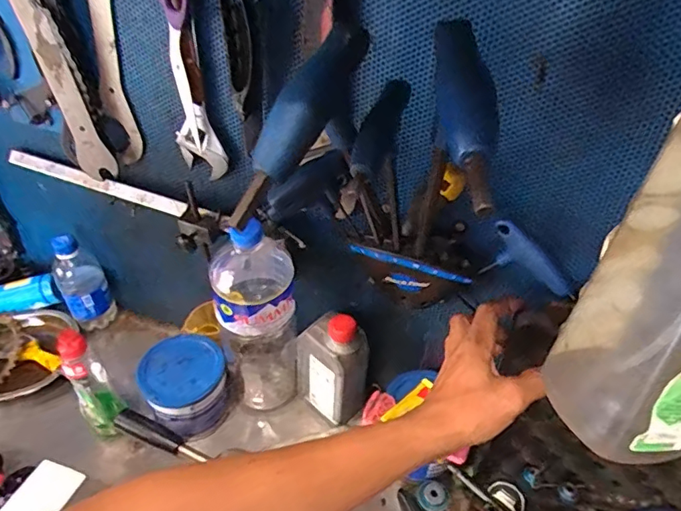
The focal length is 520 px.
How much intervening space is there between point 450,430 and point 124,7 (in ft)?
1.642

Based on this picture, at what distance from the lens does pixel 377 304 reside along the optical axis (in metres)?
0.626

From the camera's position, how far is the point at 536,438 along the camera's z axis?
21.98 inches

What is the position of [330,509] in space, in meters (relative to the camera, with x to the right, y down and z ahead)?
(-0.007, 0.178, 0.363)

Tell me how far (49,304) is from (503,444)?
676mm

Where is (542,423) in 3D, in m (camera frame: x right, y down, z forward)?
(0.214, 0.178, 0.548)

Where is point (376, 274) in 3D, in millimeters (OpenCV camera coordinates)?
(41, 22, 594)

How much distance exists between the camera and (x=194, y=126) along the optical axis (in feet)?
1.832

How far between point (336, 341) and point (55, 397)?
42.6cm

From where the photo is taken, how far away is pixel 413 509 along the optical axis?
23.97 inches

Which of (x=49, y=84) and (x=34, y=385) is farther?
(x=34, y=385)

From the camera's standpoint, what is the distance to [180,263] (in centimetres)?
75.9

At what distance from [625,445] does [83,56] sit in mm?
593

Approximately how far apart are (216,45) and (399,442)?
0.405 m

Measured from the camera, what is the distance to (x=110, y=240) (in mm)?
724

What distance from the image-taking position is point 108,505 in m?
0.308

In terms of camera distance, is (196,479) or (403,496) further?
(403,496)

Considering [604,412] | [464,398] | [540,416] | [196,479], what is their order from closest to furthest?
1. [604,412]
2. [196,479]
3. [464,398]
4. [540,416]

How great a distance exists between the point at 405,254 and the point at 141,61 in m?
0.352

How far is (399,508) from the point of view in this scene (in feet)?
2.014

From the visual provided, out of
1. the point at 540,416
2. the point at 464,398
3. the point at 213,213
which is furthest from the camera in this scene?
the point at 213,213

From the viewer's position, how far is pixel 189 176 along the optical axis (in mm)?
601

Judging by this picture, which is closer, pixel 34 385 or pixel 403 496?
pixel 403 496
